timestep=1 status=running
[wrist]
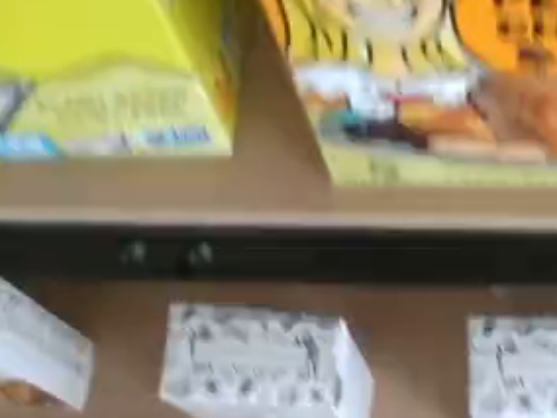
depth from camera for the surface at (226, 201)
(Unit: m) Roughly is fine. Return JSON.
{"estimate_m": 0.33}
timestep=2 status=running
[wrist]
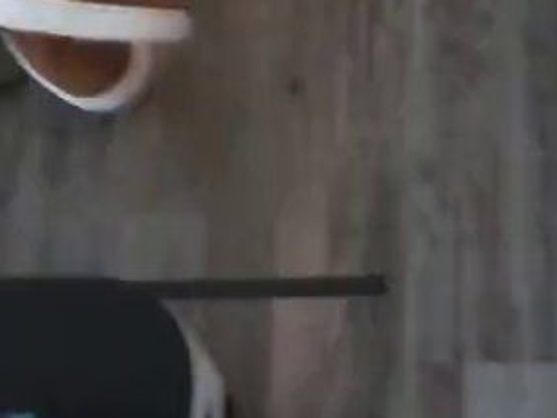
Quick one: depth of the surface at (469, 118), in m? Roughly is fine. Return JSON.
{"estimate_m": 1.12}
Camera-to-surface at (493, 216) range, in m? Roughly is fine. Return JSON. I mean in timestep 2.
{"estimate_m": 1.08}
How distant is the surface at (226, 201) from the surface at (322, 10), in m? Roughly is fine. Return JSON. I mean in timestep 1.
{"estimate_m": 0.11}
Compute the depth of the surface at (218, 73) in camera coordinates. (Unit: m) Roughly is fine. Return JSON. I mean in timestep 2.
{"estimate_m": 1.16}
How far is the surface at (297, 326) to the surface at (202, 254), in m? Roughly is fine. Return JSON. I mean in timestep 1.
{"estimate_m": 0.47}
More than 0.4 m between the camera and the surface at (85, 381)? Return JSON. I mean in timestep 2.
{"estimate": true}
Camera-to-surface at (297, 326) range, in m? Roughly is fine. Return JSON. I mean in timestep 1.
{"estimate_m": 0.81}
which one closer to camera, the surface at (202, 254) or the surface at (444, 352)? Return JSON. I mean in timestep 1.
{"estimate": "surface at (202, 254)"}
